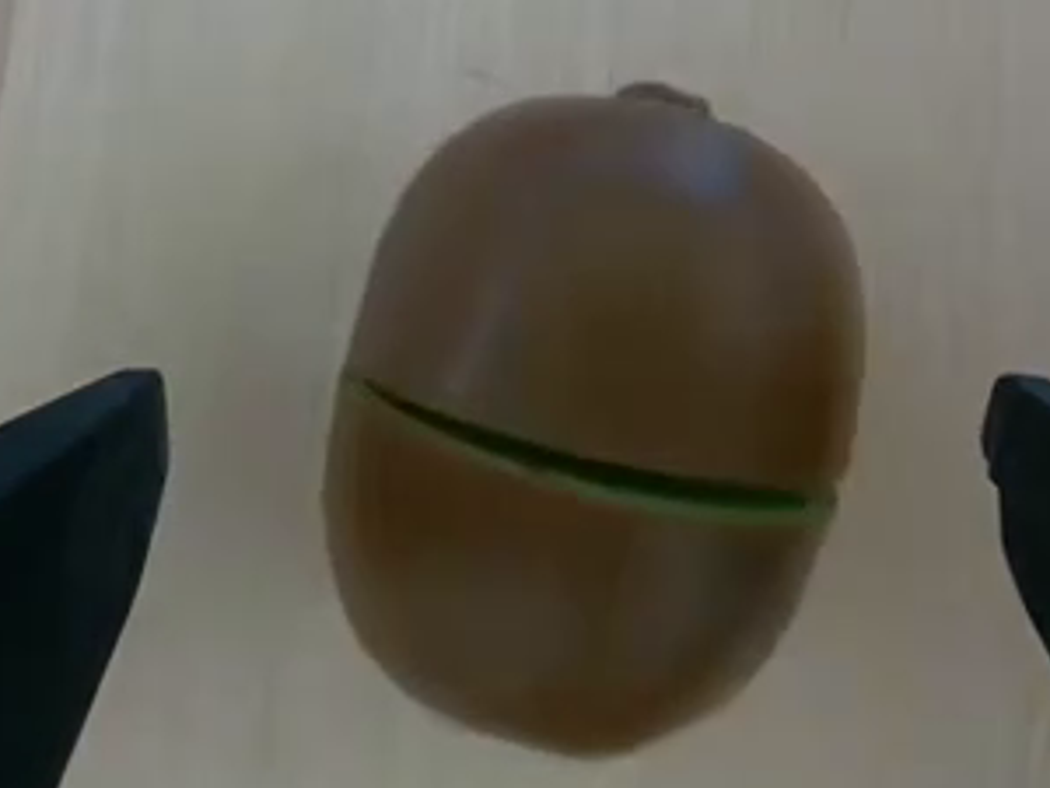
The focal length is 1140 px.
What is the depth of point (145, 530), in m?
0.103
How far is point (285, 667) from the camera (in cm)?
13.7
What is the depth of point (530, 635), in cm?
9.8
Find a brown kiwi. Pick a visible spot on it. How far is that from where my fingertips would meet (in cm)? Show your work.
Where the fingertips would meet: at (580, 434), depth ≈ 11.0 cm
Brown kiwi: at (593, 436), depth ≈ 9.4 cm
Forward = object depth - fingertip depth = 9.4 - 11.0 = -1.6 cm
Right of the fingertips ≈ 0.0 cm
Down from the fingertips ≈ -0.2 cm
Total distance = sqrt(forward^2 + right^2 + down^2) = sqrt((-1.6)^2 + 0.0^2 + (-0.2)^2) = 1.6 cm
